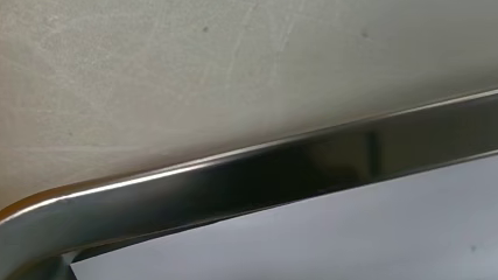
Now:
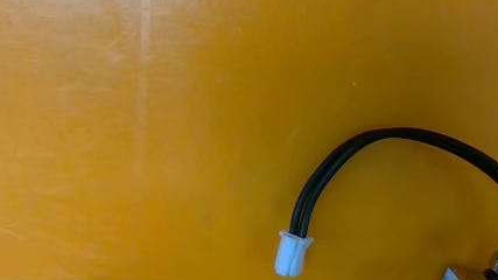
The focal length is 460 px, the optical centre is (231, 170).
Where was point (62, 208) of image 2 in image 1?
out of view
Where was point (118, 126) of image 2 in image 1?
out of view
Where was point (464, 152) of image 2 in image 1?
out of view
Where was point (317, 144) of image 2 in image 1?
out of view
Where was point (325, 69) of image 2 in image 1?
out of view
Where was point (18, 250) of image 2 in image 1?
out of view
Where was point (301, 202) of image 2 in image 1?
out of view
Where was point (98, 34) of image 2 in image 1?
out of view
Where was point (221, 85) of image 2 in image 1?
out of view
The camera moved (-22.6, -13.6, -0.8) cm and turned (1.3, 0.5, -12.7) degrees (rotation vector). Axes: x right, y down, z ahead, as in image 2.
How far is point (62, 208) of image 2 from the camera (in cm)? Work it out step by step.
In image 1: out of view, so can't triangulate
Estimated depth: about 9.4 cm
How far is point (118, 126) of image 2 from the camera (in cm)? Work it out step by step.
In image 1: out of view, so can't triangulate
Estimated depth: about 8.9 cm
